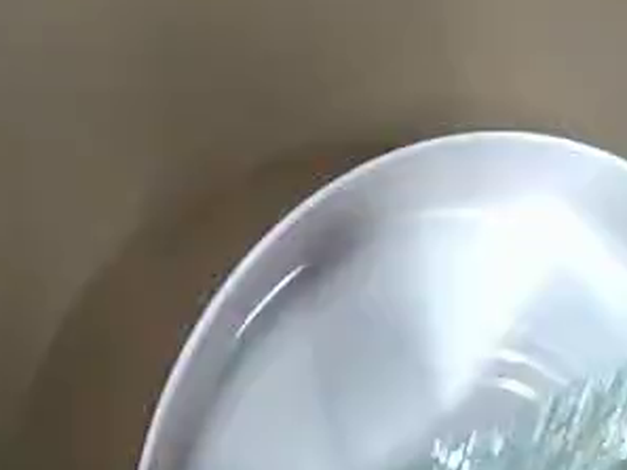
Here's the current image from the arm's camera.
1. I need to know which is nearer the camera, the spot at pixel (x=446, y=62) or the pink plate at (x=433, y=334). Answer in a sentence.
I'd say the pink plate at (x=433, y=334).
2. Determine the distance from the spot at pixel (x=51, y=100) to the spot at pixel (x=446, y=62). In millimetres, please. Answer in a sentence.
My estimate is 98 mm.
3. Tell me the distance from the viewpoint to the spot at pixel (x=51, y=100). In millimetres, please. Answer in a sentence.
It's about 166 mm away.
